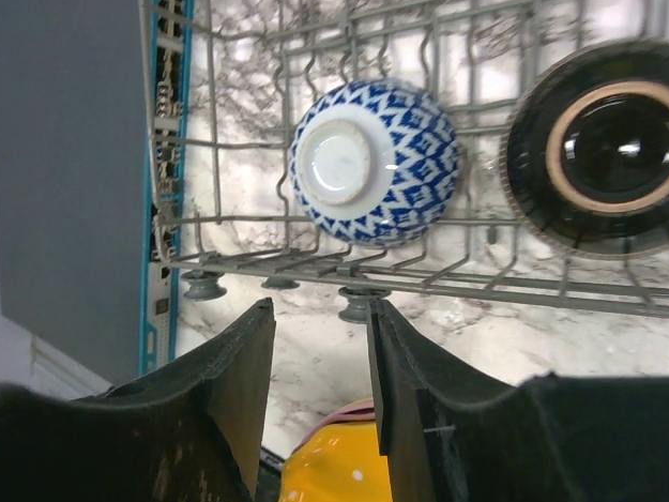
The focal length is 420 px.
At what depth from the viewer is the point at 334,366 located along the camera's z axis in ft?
1.153

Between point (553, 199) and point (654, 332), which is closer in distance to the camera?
point (553, 199)

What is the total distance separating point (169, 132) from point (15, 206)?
261mm

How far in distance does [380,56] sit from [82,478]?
0.299 metres

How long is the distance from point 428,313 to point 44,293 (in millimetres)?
451

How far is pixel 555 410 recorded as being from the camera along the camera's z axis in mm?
32

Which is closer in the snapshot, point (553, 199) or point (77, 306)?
point (553, 199)

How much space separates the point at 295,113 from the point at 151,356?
28.3cm

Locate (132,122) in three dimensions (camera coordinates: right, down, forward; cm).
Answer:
(-17.9, -11.3, 37.1)

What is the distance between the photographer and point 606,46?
0.626 feet

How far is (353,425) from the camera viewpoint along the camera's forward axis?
0.924 feet

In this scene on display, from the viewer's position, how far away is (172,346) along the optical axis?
1.474ft

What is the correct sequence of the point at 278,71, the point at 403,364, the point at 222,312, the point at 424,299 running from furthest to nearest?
the point at 222,312, the point at 278,71, the point at 424,299, the point at 403,364

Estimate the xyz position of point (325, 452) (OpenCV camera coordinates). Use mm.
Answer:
(-6, 144, 297)

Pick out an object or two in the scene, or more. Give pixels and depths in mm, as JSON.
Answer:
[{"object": "upturned blue-and-white bowl", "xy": [374, 162], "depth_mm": 239}, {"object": "brown bowl", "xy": [598, 146], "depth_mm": 176}]

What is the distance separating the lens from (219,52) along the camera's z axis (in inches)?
14.40

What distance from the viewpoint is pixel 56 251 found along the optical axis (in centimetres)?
46.6

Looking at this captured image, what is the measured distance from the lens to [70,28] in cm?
39.5
